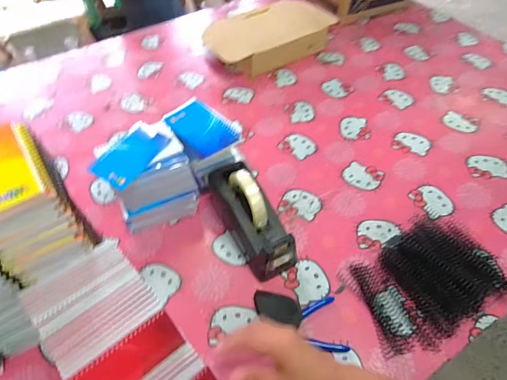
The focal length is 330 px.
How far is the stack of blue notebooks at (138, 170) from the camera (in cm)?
62.8
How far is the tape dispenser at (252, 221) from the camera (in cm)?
59.1
